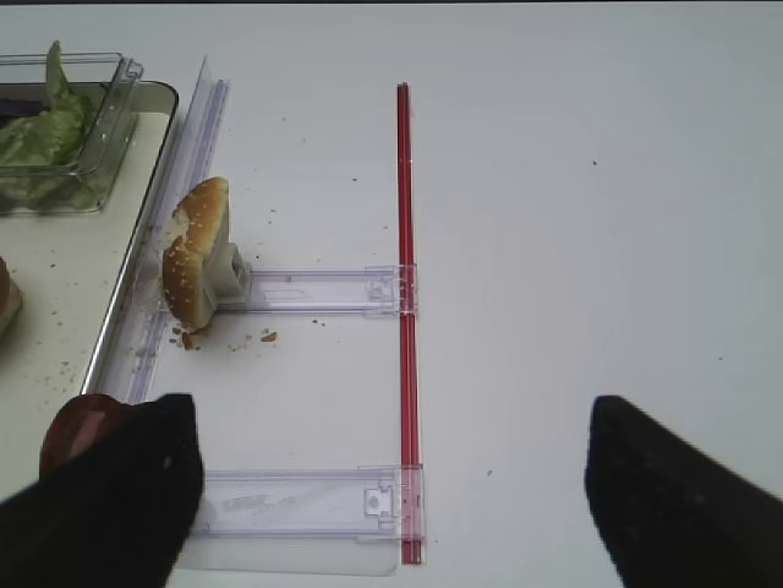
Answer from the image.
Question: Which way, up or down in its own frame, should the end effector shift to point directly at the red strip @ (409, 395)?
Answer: Down.

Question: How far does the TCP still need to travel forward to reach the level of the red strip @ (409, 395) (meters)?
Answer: 0.212 meters.

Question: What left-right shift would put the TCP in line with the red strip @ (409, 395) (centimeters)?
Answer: 1.0 centimeters to the right.

